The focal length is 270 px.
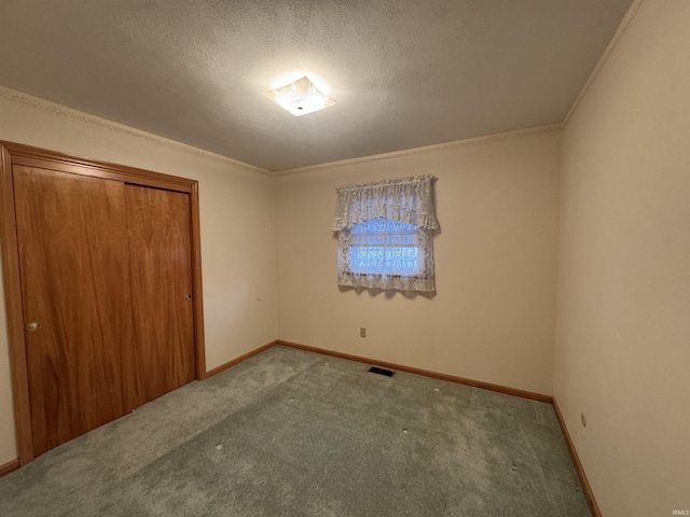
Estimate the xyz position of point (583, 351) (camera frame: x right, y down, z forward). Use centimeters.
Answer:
(148, 58, 168)

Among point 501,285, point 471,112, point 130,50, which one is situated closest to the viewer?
point 130,50

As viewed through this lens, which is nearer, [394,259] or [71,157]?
[71,157]

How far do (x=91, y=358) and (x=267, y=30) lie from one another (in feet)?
8.63

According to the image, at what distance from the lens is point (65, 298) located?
2000mm

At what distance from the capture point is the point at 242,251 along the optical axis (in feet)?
11.1

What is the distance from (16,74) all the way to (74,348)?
1.82 metres

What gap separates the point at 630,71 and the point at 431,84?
3.03 feet

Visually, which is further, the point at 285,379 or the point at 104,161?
the point at 285,379

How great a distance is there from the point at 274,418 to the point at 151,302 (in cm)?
156

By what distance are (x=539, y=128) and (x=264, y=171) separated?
3.09 meters

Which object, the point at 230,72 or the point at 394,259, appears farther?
the point at 394,259

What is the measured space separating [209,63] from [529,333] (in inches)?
126

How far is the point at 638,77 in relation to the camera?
1.11 m

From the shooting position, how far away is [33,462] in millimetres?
1812

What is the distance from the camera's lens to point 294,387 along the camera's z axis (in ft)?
9.07

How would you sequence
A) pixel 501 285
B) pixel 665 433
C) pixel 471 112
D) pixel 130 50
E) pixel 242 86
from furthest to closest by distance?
1. pixel 501 285
2. pixel 471 112
3. pixel 242 86
4. pixel 130 50
5. pixel 665 433

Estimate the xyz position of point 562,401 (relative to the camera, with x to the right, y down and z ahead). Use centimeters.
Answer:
(172, 113, 214)

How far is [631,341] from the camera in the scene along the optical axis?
1.12 metres

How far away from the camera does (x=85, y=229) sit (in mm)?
2098

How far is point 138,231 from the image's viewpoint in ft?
7.98

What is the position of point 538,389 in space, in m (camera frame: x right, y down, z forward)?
(1.78, 1.20, 2.49)

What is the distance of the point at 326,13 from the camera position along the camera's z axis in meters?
1.19
